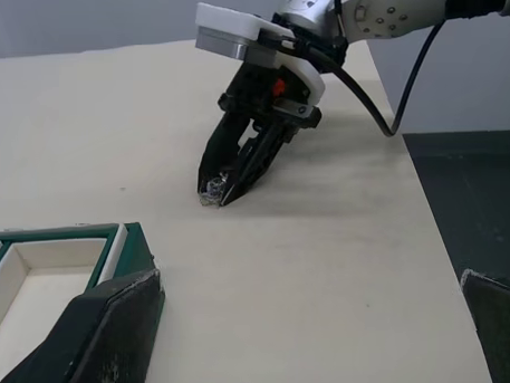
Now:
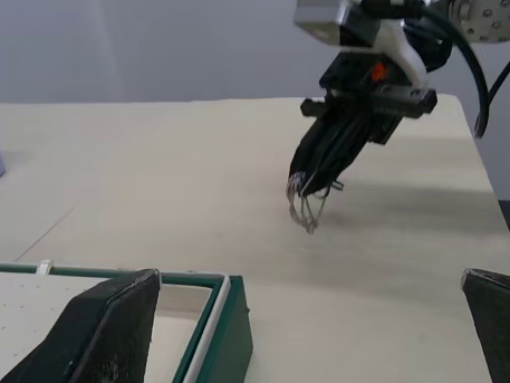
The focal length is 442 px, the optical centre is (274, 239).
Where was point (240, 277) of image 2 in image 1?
[137, 224]
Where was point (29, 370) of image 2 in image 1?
on the gripper
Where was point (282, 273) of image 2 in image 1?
[191, 218]
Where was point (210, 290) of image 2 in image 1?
[104, 241]
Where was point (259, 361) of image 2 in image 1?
[171, 306]
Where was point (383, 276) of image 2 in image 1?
[290, 210]
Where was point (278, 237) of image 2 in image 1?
[185, 183]
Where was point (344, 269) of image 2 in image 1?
[252, 208]
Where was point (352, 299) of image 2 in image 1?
[260, 236]
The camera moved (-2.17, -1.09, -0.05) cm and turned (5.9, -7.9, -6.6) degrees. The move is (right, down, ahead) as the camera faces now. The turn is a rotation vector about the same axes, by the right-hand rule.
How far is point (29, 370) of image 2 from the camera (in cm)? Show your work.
Same point in image 1: it moves with the camera, so can't triangulate
Depth ≈ 6.1 cm
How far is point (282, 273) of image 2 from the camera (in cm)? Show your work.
Same point in image 1: (191, 218)
Lens distortion: small
Without the rotation = (191, 218) rotated by (-5.9, 7.9, 6.6) degrees = (253, 258)
Disparity in x = 253 - 282 = -29 px
Pixels from centre = 253 - 274 = -21 px
Depth = (focal length * move right - pixels from centre * move ahead) / disparity = (442 * (-2.17) - (-21) * (-0.05)) / (-29) = (-959.14 - 1.05) / (-29) = -960.19 / (-29) = 33.1 cm
